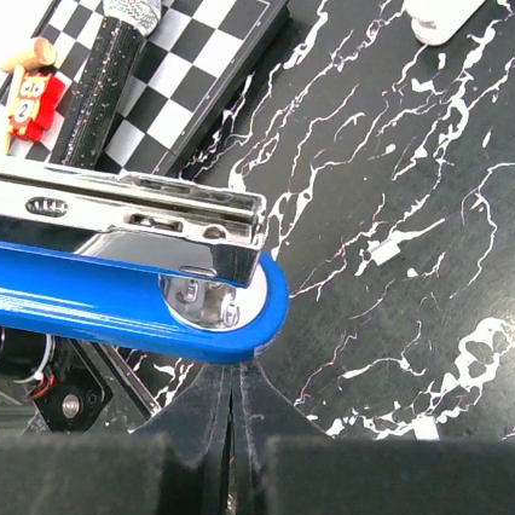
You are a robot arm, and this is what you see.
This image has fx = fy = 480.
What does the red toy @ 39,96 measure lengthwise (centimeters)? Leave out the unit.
7.0
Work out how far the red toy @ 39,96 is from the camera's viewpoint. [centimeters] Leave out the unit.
48.7
